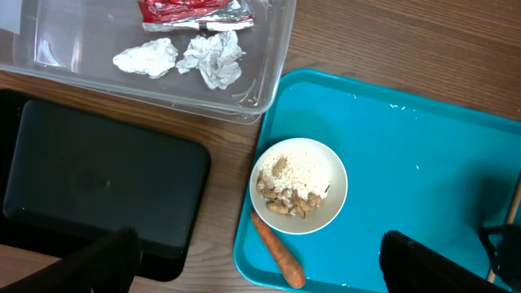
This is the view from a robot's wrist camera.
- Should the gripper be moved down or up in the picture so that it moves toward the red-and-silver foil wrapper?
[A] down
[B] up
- B
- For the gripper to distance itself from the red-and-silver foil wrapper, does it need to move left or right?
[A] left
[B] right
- B
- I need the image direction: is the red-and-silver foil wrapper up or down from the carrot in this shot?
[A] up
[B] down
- A
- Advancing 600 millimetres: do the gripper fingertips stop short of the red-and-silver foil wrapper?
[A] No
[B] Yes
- A
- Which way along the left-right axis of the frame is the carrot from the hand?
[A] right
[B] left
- A
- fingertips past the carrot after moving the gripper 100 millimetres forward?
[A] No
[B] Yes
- A
